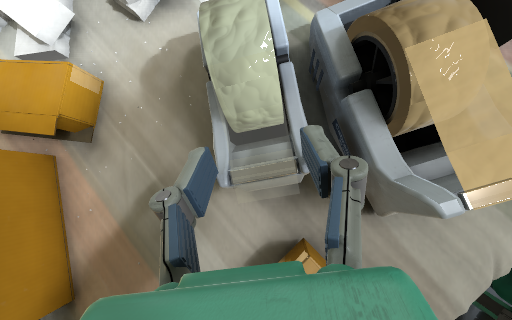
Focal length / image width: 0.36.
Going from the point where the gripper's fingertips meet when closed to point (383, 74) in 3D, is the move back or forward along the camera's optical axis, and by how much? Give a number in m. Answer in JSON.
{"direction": "forward", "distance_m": 0.038}

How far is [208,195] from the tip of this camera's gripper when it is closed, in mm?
37

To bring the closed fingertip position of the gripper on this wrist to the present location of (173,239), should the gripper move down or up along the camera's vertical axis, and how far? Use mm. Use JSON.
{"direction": "down", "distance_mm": 30}

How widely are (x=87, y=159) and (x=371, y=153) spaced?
0.367 metres

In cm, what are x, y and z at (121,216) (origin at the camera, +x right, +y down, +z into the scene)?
(-18.7, 7.9, 27.6)

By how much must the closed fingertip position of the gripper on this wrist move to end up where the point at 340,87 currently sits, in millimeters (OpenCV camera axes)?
(76, -65, 53)

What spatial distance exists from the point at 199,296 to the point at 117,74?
0.364 meters

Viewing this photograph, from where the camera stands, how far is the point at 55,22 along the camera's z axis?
0.289 m

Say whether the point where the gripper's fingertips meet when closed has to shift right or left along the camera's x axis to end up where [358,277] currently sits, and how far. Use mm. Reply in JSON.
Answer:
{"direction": "right", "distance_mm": 19}

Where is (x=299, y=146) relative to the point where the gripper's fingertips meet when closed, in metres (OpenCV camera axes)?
(0.034, -0.010, 0.030)

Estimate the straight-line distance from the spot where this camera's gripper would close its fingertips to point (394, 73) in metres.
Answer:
0.114

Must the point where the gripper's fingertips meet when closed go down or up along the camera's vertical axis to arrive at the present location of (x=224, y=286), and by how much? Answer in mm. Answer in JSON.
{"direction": "down", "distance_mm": 28}

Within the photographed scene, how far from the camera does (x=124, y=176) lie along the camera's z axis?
0.924 ft

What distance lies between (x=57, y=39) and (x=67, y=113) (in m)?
0.144

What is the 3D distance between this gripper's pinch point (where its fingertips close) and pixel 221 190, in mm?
146

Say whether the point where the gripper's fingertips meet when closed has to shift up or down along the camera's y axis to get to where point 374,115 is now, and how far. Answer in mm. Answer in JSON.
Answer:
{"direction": "up", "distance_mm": 36}

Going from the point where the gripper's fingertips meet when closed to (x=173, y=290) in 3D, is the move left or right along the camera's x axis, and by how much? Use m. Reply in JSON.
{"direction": "left", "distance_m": 0.019}

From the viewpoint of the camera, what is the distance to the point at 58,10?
0.932 ft

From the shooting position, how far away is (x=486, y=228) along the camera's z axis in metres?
0.214

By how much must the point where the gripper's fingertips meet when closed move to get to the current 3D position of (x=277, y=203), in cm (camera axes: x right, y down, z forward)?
(2.7, 5.5, 12.1)
